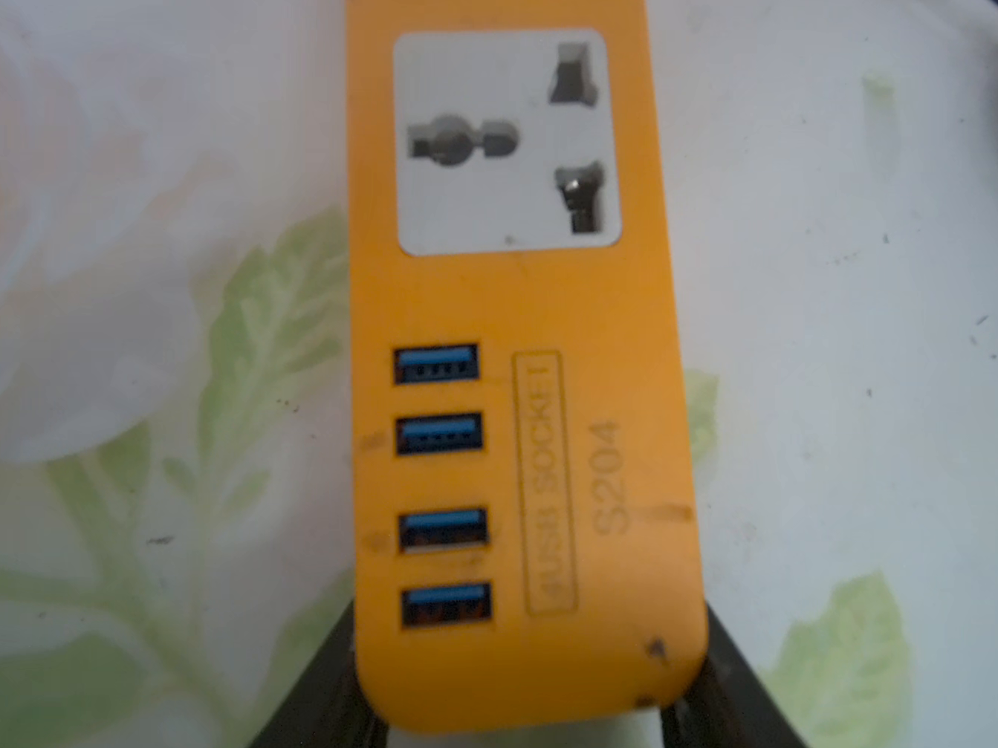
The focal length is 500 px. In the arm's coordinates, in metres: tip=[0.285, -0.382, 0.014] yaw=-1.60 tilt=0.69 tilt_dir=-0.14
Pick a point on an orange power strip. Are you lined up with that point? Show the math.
Orange power strip: pixel (508, 304)
Going straight down, the gripper lands at: (528, 601)
Error right in the picture ≈ -0.005 m
Error up in the picture ≈ 0.047 m
Picture right, in the arm's axes = (cos(yaw), sin(yaw)) = (cos(-1.60), sin(-1.60)) = (-0.029, -1.000)
Picture up, in the arm's axes = (-sin(yaw), cos(yaw)) = (1.000, -0.029)
Move = error right × picture right + error up × picture up = -0.005 × (-0.029, -1.000) + 0.047 × (1.000, -0.029) = (0.047, 0.004) m
Goal = tip + move = (0.285, -0.382) + (0.047, 0.004) = (0.332, -0.378) m
Length of the move = √(0.047² + 0.004²) = 0.047 m
Lined up (within 0.02 m)? 0.047 ≥ 0.02, so no
